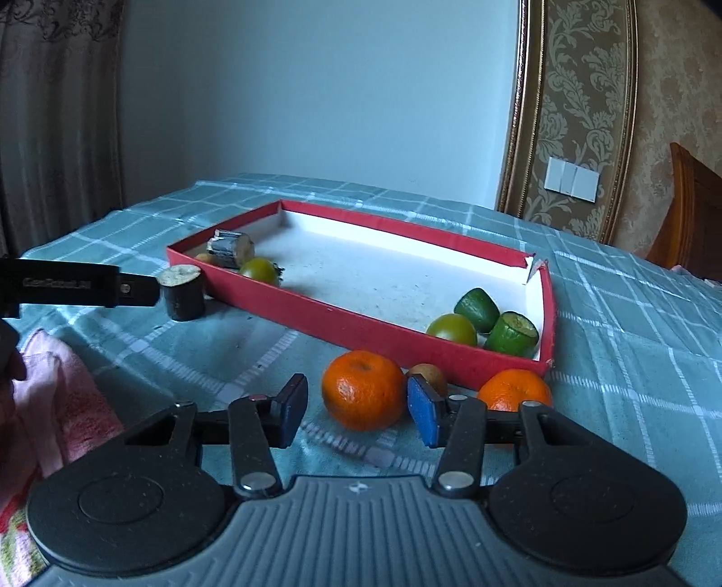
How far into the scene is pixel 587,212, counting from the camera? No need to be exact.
It's about 79 centimetres away.
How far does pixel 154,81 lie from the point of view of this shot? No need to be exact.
78 centimetres, roughly.
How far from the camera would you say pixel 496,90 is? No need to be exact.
73 centimetres or so.
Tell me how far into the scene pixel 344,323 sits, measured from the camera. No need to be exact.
Roughly 22 centimetres from the viewpoint.
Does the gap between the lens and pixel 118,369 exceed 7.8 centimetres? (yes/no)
Yes.
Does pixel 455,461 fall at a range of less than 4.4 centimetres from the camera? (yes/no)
No.
